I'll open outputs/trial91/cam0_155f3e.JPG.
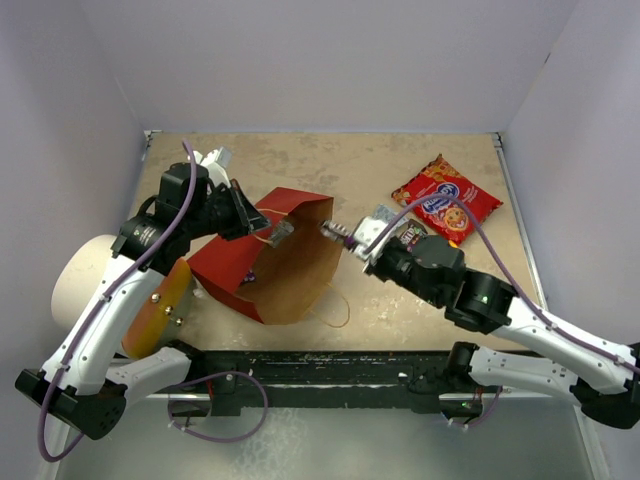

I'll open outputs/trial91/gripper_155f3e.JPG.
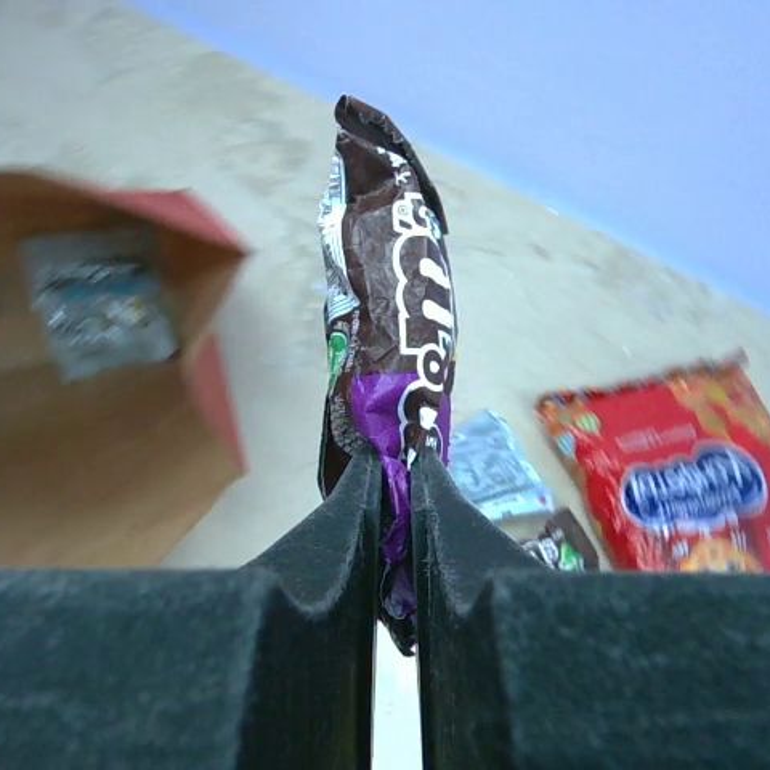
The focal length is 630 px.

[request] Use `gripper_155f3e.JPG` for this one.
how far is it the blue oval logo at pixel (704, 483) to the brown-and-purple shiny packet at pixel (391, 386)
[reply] Measured in 3D, the distance from the blue oval logo at pixel (704, 483) to the brown-and-purple shiny packet at pixel (391, 386) is 0.425 m.
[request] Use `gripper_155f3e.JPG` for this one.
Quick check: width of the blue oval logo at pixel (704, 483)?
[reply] To grasp the blue oval logo at pixel (704, 483), the gripper must open about 0.061 m.
